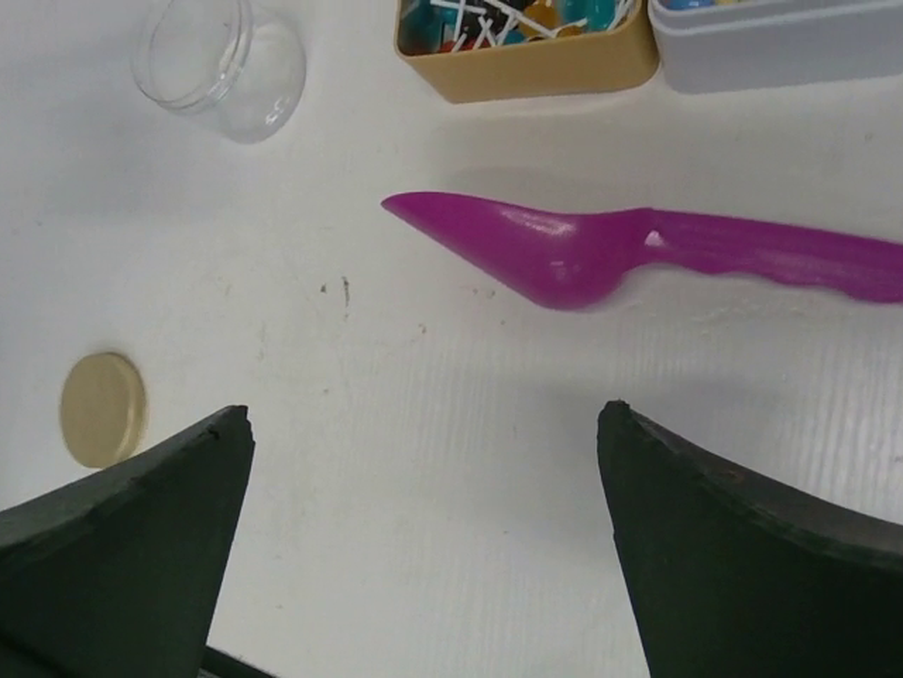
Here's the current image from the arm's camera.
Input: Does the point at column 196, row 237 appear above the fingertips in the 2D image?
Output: Yes
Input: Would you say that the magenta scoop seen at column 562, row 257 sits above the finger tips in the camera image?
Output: Yes
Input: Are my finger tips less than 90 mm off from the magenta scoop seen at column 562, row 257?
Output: No
